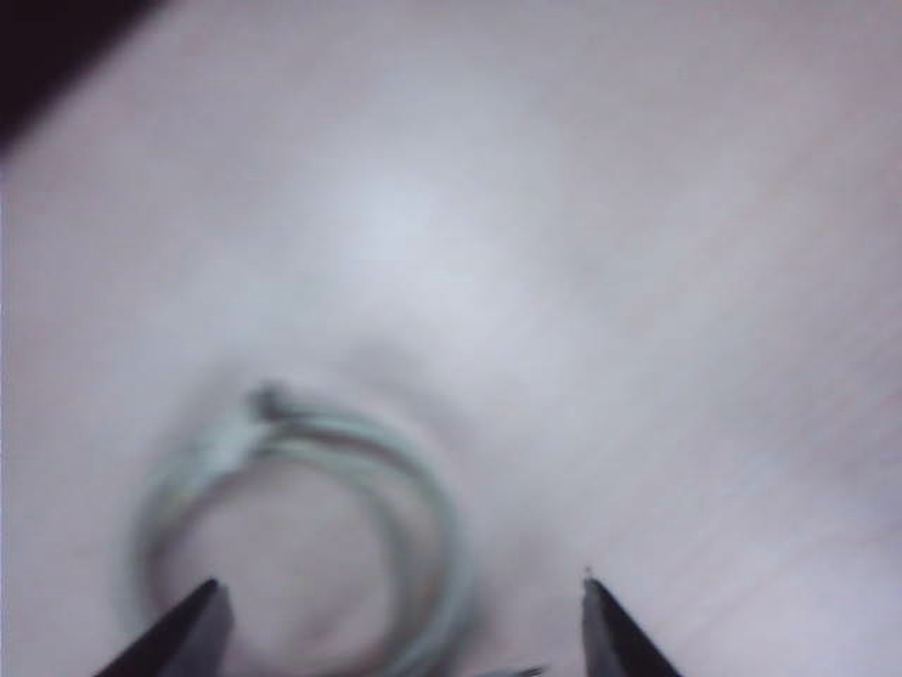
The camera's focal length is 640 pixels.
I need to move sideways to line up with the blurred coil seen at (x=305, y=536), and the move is 0.027 metres to the left.
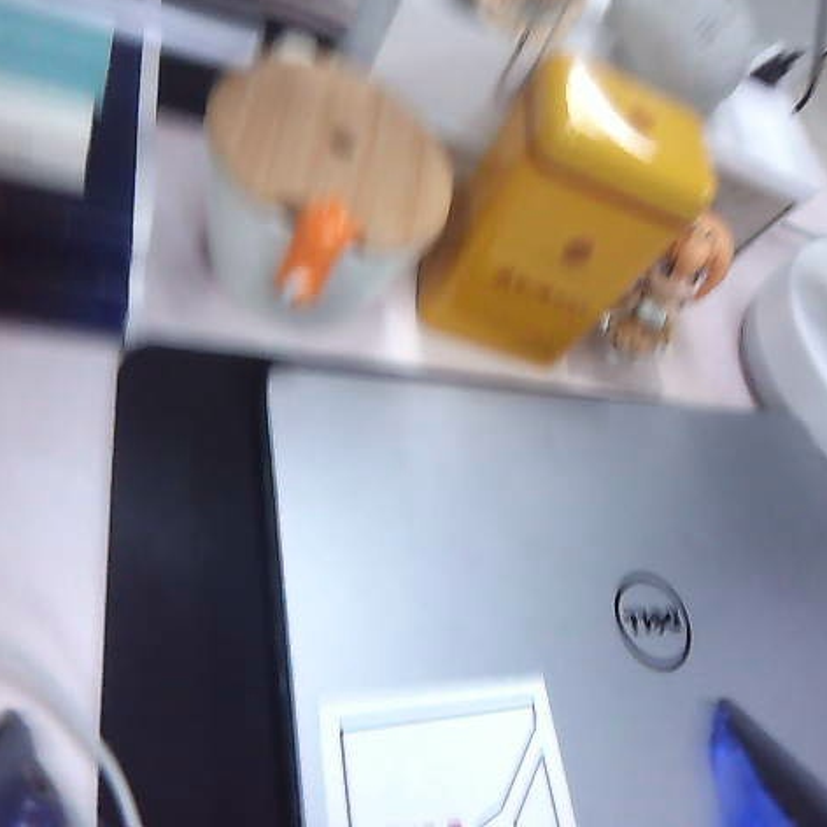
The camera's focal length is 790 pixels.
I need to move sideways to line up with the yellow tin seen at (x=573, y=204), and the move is 0.056 metres to the right.
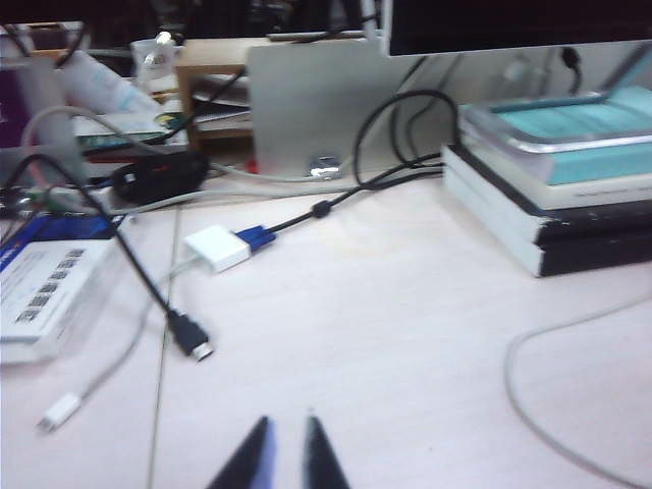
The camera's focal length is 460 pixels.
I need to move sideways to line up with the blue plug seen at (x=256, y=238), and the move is 0.072 metres to the left.
